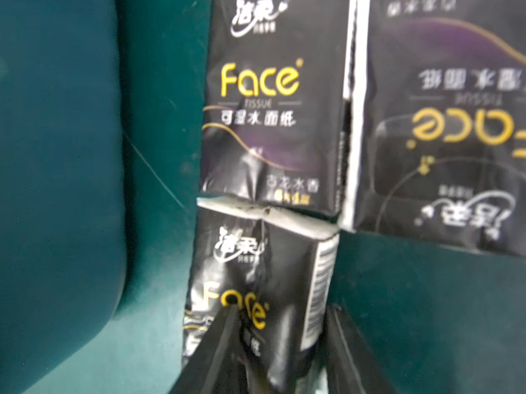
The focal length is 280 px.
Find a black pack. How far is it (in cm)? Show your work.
Position in the image: (282, 28)
Edge pixels: (206, 87), (345, 96)
Size in the image = sqrt((345 - 206)^2 + (96 - 87)^2) = 139 px
Physical size ≈ 4.4 cm
Distance from the camera = focal length * physical size / size in the image = 280 * 4.4 / 139 = 8.9 cm
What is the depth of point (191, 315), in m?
0.091
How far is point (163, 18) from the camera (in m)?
0.118
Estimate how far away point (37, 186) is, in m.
0.083
